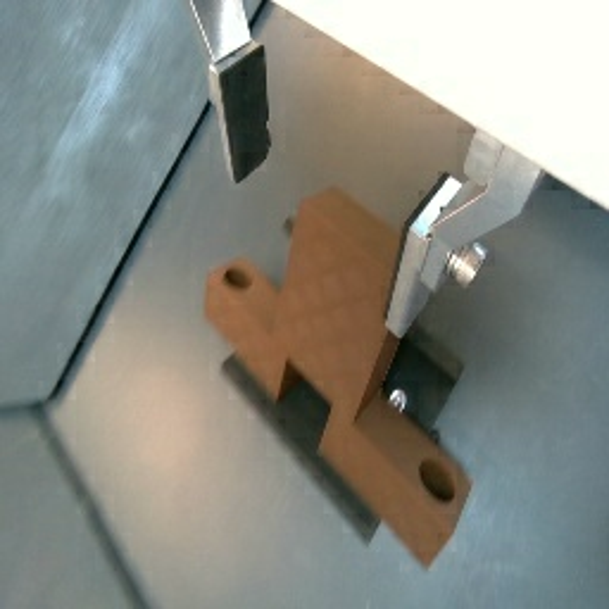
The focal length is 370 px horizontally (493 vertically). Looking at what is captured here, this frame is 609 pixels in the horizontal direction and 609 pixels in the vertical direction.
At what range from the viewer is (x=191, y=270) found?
311 mm

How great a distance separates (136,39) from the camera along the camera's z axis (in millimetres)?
305

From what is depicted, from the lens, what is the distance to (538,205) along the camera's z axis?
0.751 feet

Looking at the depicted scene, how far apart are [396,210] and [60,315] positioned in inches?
11.39

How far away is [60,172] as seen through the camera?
30.6 centimetres

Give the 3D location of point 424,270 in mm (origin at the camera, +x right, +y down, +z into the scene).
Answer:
(39, -8, 113)

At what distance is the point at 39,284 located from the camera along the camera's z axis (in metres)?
0.31

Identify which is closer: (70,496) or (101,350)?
(70,496)

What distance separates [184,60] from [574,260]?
12.29 inches

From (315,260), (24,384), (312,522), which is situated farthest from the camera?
(24,384)

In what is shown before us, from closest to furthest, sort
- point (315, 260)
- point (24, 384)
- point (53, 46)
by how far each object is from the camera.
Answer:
point (315, 260) < point (53, 46) < point (24, 384)

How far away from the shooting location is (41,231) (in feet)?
1.01

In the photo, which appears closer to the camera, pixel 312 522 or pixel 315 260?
pixel 315 260

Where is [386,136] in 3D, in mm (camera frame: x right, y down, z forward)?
(65, -92, 272)

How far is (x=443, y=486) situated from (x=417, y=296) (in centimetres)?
11.1

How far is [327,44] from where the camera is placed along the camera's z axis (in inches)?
11.93

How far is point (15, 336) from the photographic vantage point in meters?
0.32

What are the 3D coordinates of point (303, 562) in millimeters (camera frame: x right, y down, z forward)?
(4, 126, 240)

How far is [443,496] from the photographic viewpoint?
19.5cm

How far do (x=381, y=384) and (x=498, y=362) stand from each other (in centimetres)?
7.3

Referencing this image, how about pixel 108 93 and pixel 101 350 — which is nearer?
pixel 108 93

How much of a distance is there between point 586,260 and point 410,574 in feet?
0.57

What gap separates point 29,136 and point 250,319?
22.7cm
